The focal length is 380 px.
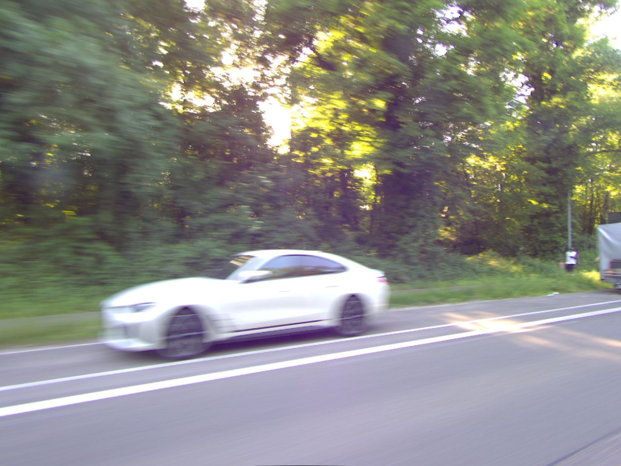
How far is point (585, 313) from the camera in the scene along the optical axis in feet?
28.1

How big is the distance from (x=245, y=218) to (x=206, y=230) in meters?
1.96

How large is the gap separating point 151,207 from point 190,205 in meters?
1.32

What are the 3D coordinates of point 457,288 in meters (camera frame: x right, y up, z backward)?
(4.57, -1.67, -11.93)

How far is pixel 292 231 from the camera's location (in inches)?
593

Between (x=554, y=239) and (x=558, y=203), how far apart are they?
2.21 m

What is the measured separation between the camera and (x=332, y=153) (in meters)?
16.1

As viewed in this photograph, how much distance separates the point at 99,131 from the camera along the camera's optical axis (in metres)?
9.16

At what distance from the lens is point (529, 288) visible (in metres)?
13.2

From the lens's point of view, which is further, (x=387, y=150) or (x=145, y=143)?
(x=387, y=150)

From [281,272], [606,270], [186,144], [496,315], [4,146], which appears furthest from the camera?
[186,144]

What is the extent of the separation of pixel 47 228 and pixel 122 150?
293cm

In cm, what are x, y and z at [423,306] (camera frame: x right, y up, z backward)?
(287, -179, -974)

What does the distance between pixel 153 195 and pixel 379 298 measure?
33.6 ft

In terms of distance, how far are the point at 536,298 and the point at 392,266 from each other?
6.00 meters

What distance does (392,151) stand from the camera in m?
15.6

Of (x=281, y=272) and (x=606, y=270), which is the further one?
(x=606, y=270)

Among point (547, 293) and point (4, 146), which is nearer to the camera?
point (4, 146)

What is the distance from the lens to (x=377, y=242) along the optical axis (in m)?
19.6

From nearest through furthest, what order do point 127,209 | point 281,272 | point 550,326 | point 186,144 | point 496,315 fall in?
point 281,272
point 550,326
point 496,315
point 127,209
point 186,144

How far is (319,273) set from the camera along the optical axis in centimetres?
642

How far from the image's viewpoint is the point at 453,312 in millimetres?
8707

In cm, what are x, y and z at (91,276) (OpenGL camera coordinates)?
(-621, -117, -1071)
